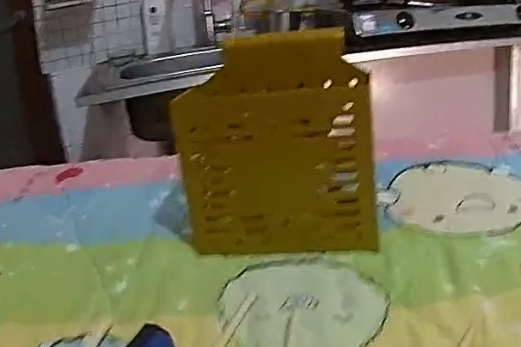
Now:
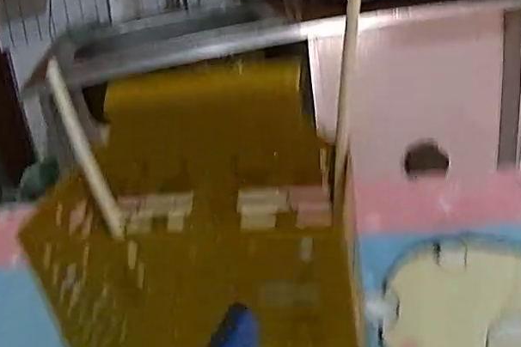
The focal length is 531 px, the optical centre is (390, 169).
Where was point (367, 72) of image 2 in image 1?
[375, 101]
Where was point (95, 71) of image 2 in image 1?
[137, 88]
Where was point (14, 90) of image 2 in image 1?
[53, 111]
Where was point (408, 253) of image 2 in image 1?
[406, 170]
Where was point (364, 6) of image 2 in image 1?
[374, 42]
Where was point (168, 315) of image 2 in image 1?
[262, 153]
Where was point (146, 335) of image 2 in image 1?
[244, 170]
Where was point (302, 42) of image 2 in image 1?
hidden
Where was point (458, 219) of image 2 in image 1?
[442, 153]
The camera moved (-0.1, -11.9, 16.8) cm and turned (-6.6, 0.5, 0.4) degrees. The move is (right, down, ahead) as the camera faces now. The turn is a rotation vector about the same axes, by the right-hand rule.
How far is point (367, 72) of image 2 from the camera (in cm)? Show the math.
In image 1: (375, 101)
Lens distortion: small
With the camera's turn undone = (375, 101) rotated by (6.6, -0.5, -0.4) degrees = (369, 38)
Disparity in y = 38 - 72 = -34 px
Pixels from centre = 38 - 169 = -131 px
Depth = (focal length * move down - pixels from centre * move ahead) / disparity = (531 * (-11.9) - (-131) * 16.8) / (-34) = (-6318.9 - (-2200.8)) / (-34) = -4118.1 / (-34) = 121.1 cm
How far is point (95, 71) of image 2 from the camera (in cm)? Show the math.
In image 1: (137, 88)
Lens distortion: too large to triangulate
Estimated depth ~ 89.1 cm
